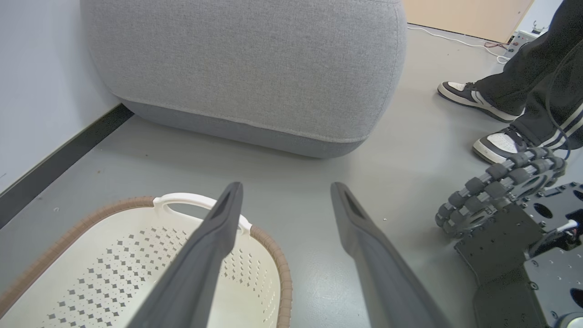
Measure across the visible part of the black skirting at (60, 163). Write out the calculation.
Actual span ≈ 4.0 cm
Endpoints: (51, 153), (66, 170)
Span in pixels = √((66 - 51)² + (170 - 153)²) = 23 px
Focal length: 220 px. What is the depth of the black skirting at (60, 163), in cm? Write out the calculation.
Depth = focal length × actual span / span in pixels = 220 × 4.0 / 23 = 38.3 cm
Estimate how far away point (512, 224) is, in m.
0.277
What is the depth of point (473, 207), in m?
0.311
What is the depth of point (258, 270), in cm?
22.7
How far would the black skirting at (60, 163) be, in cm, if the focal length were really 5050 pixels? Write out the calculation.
Depth = focal length × actual span / span in pixels = 5050 × 4.0 / 23 = 878.3 cm
